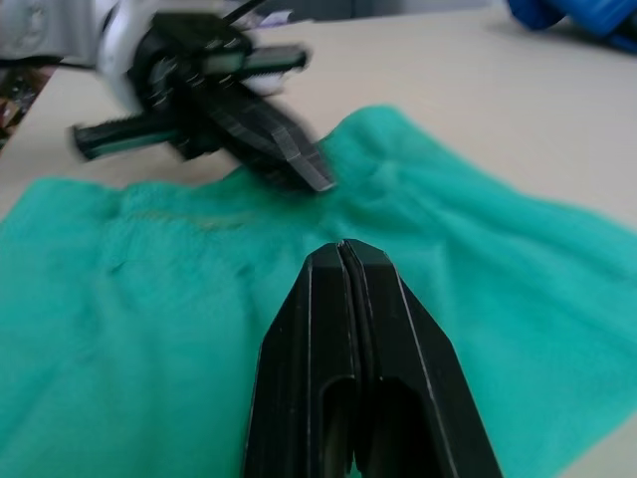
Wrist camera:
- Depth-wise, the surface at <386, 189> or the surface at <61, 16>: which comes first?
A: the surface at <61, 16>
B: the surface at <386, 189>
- B
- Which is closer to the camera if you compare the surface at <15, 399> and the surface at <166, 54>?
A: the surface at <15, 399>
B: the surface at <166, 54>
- A
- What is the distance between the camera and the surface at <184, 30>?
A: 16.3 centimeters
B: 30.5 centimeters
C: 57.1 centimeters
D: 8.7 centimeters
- A
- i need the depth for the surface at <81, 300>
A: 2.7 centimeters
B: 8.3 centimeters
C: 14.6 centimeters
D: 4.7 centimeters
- C
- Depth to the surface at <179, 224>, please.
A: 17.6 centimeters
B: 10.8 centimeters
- A
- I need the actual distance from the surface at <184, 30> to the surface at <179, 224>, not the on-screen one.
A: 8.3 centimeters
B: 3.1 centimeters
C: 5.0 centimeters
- A
